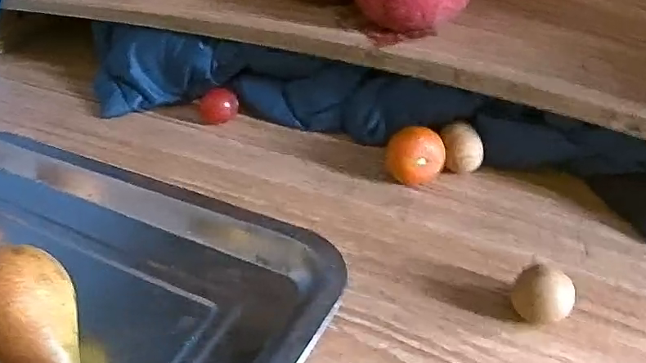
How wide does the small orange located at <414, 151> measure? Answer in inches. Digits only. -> 1.3
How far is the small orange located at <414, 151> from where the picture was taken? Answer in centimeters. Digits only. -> 33.4
